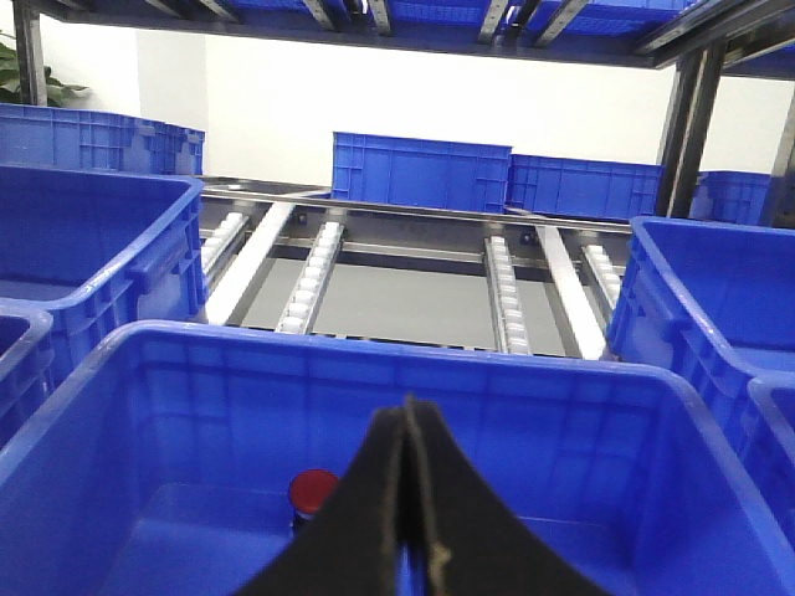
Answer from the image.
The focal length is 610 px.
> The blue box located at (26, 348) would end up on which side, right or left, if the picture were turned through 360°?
left
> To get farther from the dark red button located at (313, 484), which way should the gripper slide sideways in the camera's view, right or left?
right
